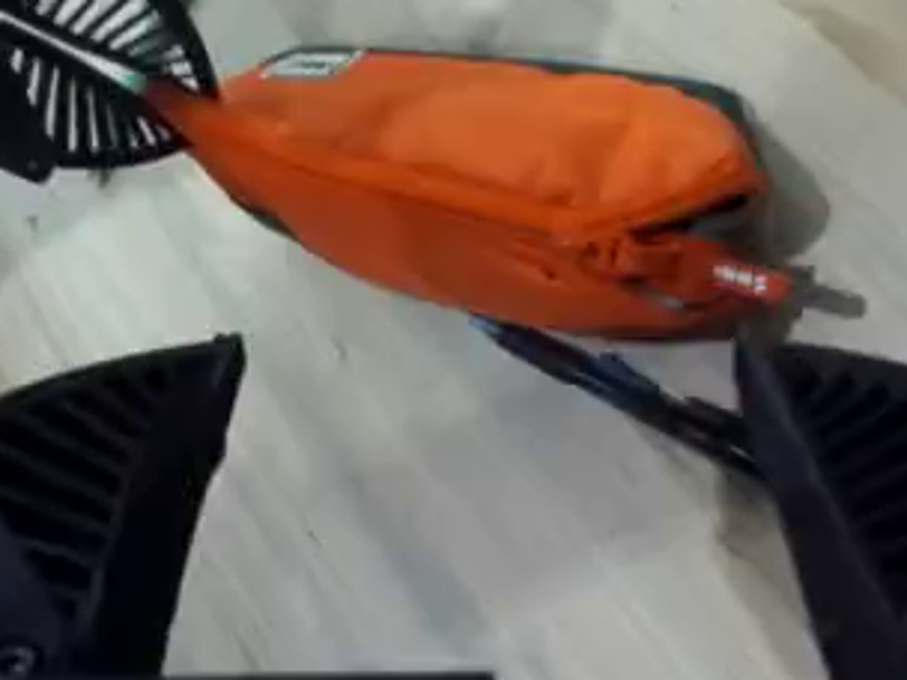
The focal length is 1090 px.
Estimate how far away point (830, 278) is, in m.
0.34
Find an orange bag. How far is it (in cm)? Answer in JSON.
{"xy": [511, 186], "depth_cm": 31.2}
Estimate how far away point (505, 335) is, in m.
0.40
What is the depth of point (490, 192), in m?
0.31
